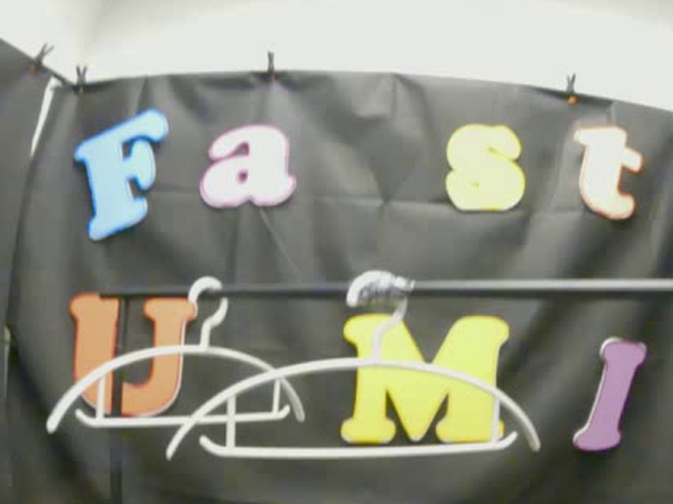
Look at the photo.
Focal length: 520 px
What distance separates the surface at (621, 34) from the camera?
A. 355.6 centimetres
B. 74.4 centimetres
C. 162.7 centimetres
C
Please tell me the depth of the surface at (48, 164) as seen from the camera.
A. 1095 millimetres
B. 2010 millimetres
A
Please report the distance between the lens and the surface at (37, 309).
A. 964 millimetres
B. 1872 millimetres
A
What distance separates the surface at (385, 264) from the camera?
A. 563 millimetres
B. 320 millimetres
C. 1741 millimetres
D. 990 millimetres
D
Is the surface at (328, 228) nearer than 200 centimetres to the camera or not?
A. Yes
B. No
A
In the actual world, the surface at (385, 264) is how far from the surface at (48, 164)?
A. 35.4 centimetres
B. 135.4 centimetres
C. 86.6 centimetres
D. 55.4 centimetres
C
